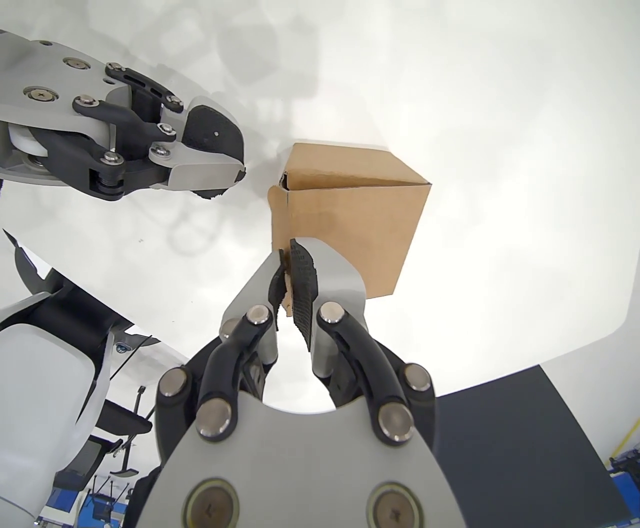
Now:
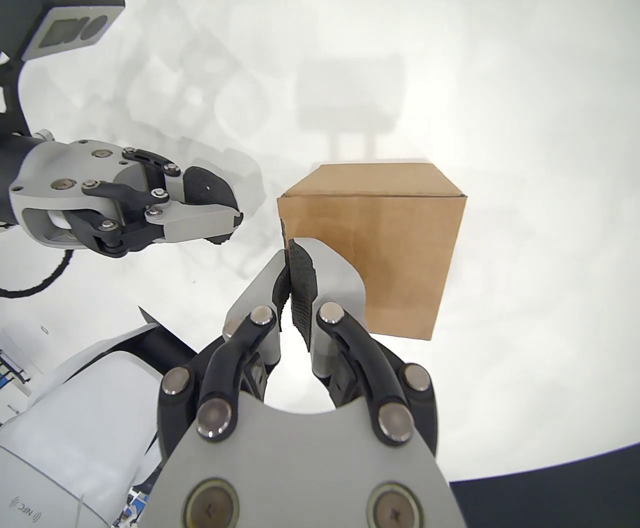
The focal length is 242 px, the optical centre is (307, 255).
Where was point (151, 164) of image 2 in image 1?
[146, 91]
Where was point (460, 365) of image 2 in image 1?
[399, 321]
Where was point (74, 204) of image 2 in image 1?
[60, 124]
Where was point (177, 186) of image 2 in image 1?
[179, 124]
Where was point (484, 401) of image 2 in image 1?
[410, 350]
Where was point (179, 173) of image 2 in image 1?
[182, 109]
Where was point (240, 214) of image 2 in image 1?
[244, 169]
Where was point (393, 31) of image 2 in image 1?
[414, 27]
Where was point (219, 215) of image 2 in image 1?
[226, 166]
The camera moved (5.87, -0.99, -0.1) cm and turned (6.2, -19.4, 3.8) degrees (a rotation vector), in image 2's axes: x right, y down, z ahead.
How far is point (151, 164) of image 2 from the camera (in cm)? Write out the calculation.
Match in image 1: (146, 91)
Lens distortion: too large to triangulate
Estimated depth ~ 15.8 cm
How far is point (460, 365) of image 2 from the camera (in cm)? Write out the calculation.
Match in image 1: (399, 321)
Lens distortion: too large to triangulate
Estimated depth ~ 23.6 cm
